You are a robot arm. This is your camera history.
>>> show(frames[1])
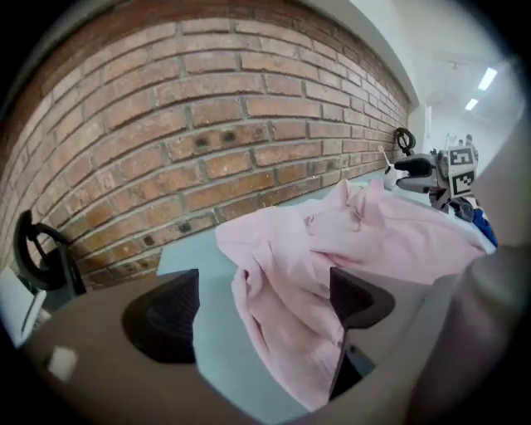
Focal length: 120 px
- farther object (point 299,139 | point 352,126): point 352,126
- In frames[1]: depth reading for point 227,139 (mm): 250
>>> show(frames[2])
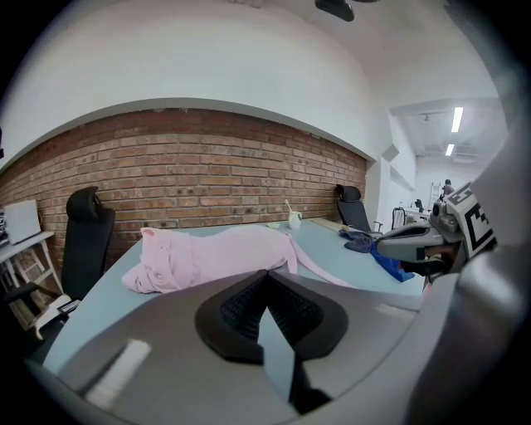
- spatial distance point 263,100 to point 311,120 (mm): 348
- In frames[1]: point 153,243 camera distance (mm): 264
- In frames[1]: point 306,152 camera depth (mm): 351
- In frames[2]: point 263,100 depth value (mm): 562
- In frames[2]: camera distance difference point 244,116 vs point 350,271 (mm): 343
